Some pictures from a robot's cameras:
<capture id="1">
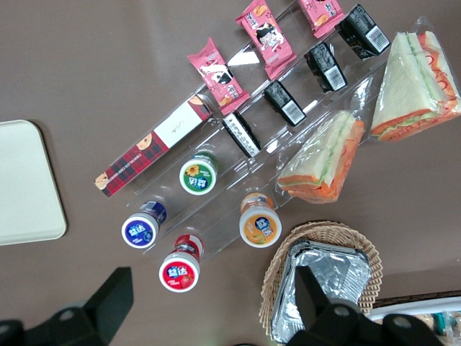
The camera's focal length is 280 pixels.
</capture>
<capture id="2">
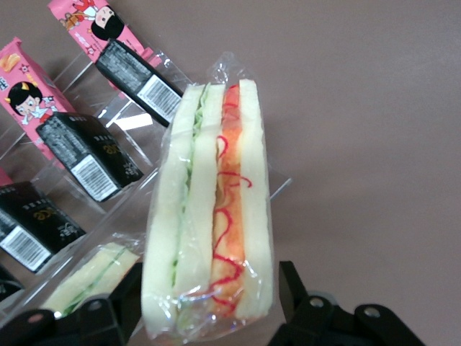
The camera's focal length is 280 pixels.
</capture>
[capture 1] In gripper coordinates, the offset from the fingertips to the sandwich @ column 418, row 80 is 226 mm right, 140 mm up and 189 mm forward.
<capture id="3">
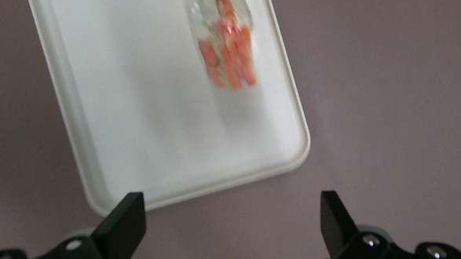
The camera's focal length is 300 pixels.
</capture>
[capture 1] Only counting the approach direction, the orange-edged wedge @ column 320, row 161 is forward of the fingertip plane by 188 mm.
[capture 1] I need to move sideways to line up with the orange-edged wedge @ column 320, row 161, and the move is 114 mm right.
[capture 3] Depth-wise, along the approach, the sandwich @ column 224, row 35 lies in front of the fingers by 189 mm.
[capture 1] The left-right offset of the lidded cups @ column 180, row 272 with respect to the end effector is 64 mm left.
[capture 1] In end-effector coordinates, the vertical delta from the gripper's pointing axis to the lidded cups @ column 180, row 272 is 112 mm down.
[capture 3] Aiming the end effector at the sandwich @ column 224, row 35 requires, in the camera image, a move up.
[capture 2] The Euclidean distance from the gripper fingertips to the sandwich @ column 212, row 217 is 49 mm.
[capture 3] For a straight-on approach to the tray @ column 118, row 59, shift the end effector 151 mm left and 64 mm up.
